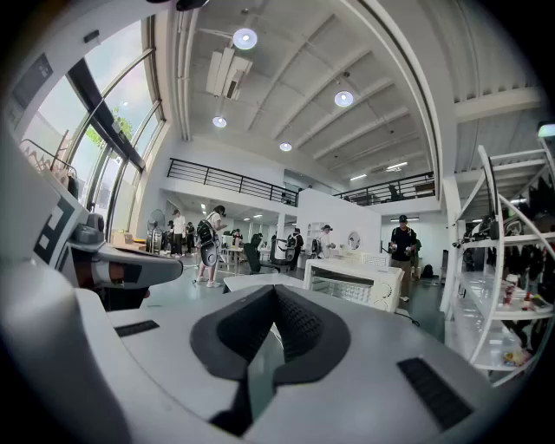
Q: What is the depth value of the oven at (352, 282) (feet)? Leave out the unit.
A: 1.6
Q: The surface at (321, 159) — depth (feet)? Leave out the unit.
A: 20.4
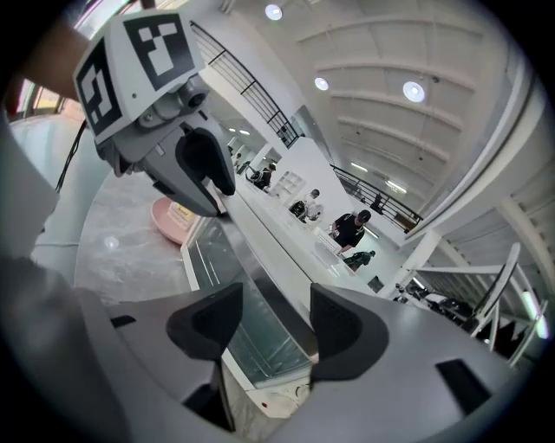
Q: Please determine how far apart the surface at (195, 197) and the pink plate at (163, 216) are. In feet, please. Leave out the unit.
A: 1.2
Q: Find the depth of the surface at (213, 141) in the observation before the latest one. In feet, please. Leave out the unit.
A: 16.0
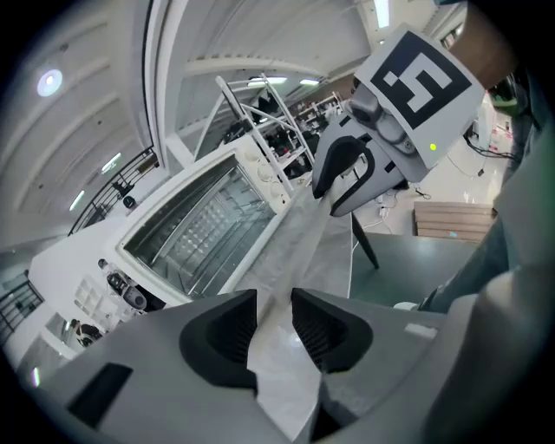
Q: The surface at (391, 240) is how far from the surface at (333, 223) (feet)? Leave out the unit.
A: 3.2
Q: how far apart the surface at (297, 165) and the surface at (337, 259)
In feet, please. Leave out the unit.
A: 7.7
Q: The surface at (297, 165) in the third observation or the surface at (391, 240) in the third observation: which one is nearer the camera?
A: surface at (391, 240) in the third observation
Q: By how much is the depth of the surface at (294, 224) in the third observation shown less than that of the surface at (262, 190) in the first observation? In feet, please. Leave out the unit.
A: 17.5
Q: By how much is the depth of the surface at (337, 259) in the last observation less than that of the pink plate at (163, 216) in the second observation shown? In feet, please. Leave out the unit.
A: 0.4
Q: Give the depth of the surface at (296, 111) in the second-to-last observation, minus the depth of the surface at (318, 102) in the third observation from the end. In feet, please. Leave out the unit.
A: 3.9
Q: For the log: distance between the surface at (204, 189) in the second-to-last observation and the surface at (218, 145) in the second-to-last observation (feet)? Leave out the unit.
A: 0.2
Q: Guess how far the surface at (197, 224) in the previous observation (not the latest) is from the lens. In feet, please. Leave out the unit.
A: 0.9
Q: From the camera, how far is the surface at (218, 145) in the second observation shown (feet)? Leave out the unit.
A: 0.4
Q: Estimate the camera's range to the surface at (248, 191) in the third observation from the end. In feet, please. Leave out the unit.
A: 18.0
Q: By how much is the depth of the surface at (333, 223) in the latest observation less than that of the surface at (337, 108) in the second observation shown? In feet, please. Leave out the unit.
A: 12.8
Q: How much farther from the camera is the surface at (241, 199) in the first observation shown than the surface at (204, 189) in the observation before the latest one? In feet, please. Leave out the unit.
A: 17.0
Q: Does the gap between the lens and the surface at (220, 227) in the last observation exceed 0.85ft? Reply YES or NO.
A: YES.
